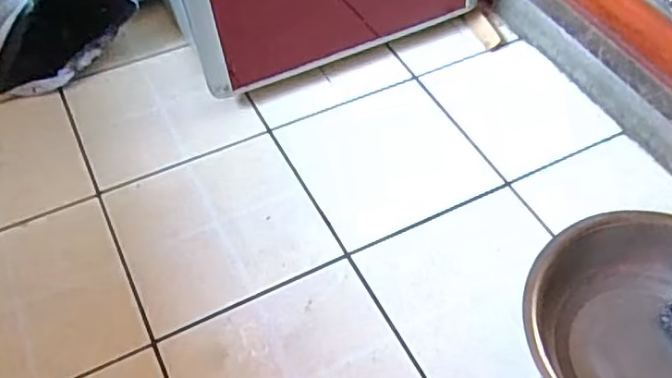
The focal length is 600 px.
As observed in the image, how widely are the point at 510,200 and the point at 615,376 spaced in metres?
0.321

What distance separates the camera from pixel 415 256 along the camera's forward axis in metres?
0.909

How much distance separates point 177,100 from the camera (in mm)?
1120

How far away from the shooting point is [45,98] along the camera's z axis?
44.98 inches

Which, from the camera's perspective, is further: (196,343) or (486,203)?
(486,203)

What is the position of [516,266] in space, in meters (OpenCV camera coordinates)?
(0.266, 0.114, 0.864)

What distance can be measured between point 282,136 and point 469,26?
17.38 inches

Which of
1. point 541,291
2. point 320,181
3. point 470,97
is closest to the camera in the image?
point 541,291

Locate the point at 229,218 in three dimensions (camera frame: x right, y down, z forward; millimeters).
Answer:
(-164, 48, 956)

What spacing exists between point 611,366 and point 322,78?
0.697 m

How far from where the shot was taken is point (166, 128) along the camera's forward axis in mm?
1082

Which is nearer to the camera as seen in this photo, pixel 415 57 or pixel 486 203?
pixel 486 203

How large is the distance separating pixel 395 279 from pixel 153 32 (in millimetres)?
718

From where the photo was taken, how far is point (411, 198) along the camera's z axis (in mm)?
986

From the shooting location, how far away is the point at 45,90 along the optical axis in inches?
44.97

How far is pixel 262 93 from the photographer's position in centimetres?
112.6

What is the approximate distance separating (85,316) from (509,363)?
0.593m

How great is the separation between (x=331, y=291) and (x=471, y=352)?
0.219 metres

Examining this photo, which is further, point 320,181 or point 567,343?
point 320,181

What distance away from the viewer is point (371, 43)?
1.195m

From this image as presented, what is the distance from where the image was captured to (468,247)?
90.8 cm

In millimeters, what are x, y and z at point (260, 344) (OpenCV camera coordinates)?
(-102, 211, 811)

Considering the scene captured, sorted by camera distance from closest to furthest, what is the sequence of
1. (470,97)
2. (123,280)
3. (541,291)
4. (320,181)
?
1. (541,291)
2. (123,280)
3. (320,181)
4. (470,97)
